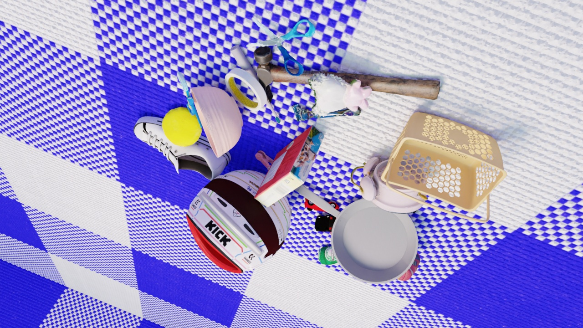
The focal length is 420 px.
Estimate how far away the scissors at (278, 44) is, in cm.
72.6
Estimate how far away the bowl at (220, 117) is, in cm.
86.8
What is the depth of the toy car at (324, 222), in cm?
109.0
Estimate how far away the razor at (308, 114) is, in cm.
83.0
